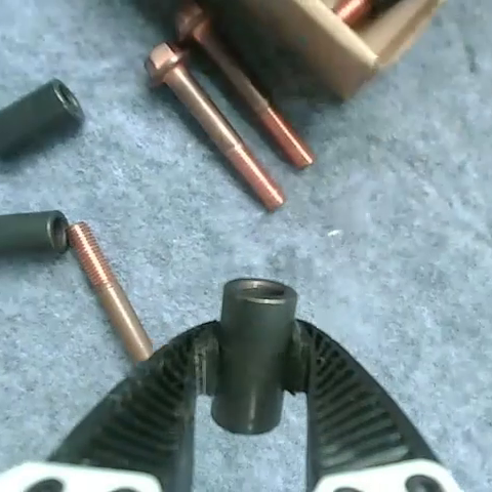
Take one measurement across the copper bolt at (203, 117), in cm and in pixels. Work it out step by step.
Physical span ≈ 7.2 cm
Endpoints: (155, 47), (268, 209)
Apparent span = sqrt((268 - 155)^2 + (209 - 47)^2) = 198 px
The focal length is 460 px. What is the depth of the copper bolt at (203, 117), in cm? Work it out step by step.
Depth = focal length * physical span / apparent span = 460 * 7.2 / 198 = 16.7 cm
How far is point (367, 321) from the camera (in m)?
0.195
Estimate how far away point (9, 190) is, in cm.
18.8
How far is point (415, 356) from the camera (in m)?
0.197
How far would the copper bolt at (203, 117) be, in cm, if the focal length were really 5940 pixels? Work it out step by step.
Depth = focal length * physical span / apparent span = 5940 * 7.2 / 198 = 216.0 cm
